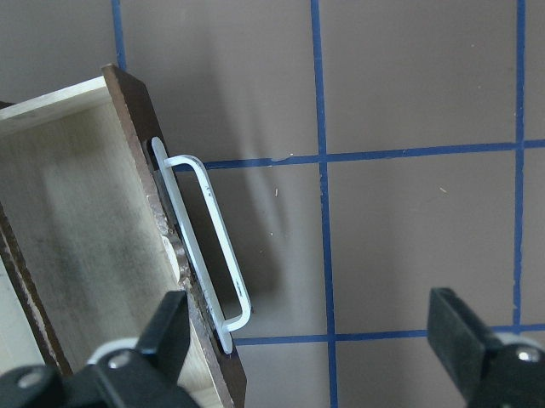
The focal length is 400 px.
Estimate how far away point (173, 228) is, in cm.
32.8
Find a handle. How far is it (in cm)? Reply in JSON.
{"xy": [224, 326], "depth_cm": 35.4}
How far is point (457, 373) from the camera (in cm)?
11.5
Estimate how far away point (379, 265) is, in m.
0.502
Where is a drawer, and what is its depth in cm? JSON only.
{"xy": [94, 251], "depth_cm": 38.2}
